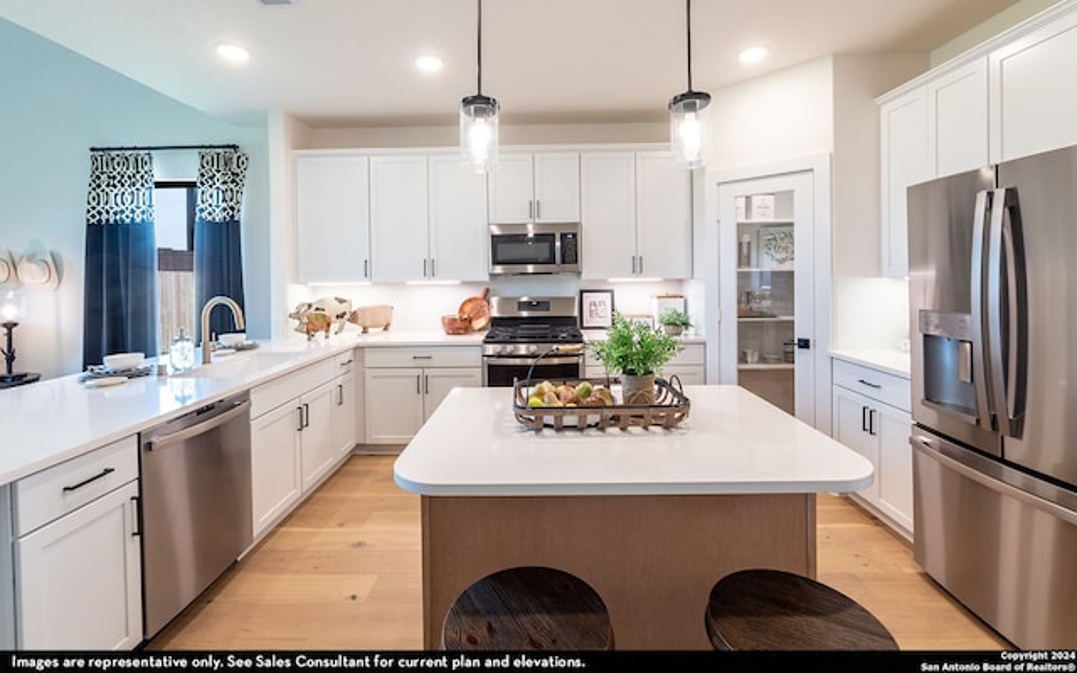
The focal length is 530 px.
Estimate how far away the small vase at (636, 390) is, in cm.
172.7
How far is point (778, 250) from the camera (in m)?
3.568
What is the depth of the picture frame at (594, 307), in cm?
450.4
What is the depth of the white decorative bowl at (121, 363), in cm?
253.4
